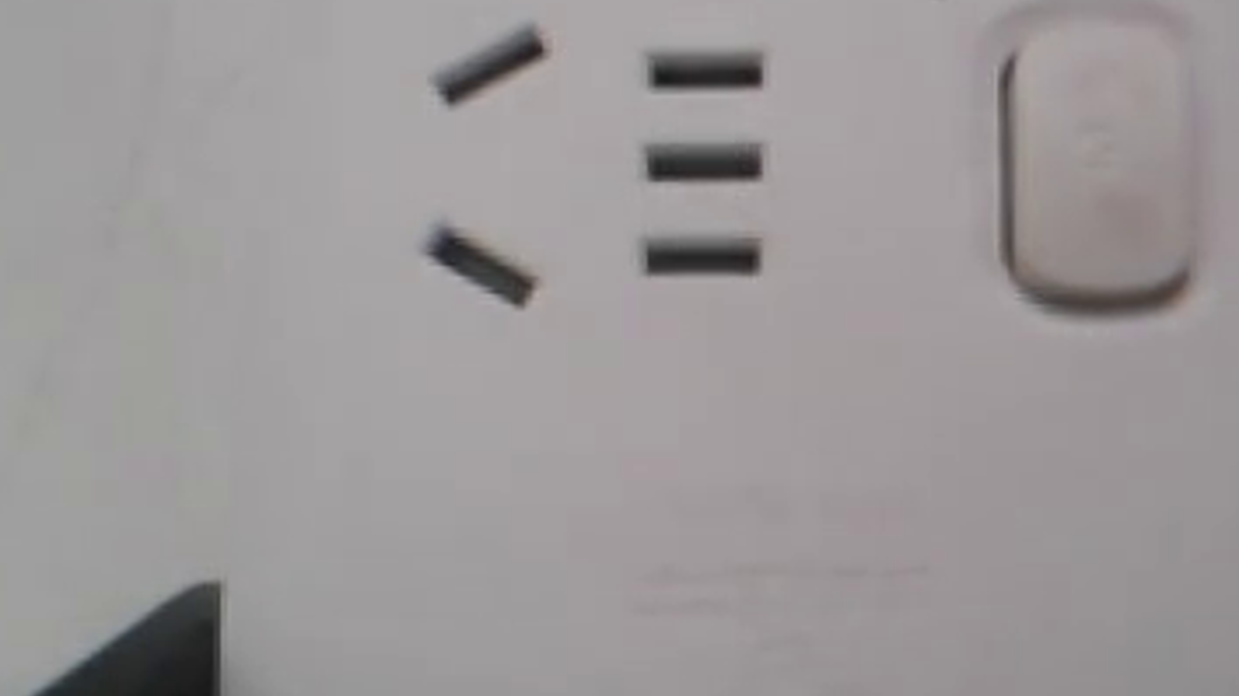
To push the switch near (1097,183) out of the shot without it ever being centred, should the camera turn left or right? Left
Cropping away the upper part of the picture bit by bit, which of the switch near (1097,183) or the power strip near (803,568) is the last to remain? The power strip
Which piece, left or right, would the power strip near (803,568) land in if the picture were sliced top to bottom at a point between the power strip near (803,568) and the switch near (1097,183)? Left
